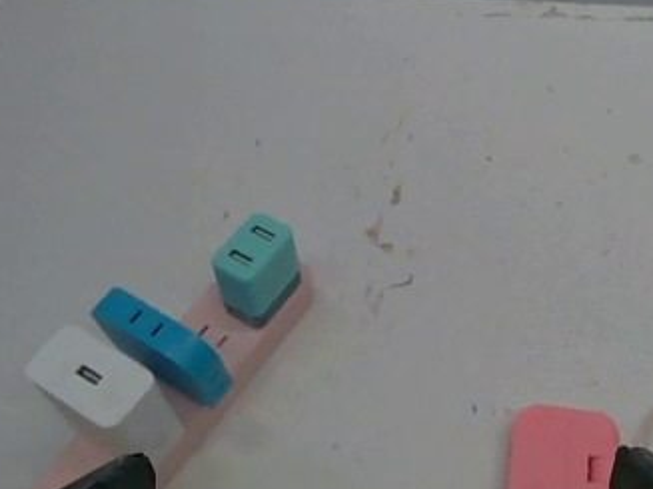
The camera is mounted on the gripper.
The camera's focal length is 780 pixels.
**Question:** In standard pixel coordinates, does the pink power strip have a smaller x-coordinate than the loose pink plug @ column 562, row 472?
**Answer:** yes

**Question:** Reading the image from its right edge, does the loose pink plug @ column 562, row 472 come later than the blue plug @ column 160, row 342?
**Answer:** no

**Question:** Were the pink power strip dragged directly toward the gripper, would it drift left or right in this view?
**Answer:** right

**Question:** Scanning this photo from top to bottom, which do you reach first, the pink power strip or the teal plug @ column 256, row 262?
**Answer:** the teal plug

